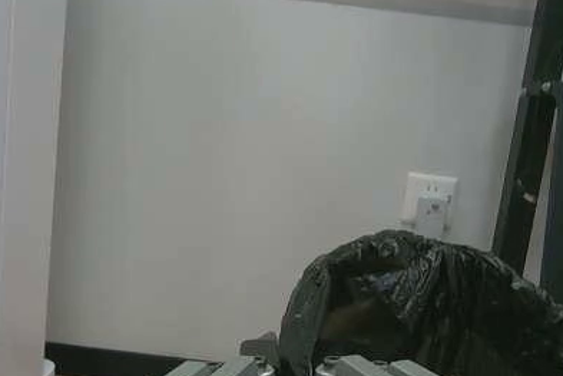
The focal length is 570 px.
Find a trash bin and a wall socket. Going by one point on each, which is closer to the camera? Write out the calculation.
Trash bin: at (390, 283), depth ≈ 26.0 cm
Wall socket: at (427, 205), depth ≈ 92.9 cm
Depths: 26.0 < 92.9
Closer: trash bin
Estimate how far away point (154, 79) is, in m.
0.93
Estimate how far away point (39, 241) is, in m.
0.71
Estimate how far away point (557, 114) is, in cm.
70.7
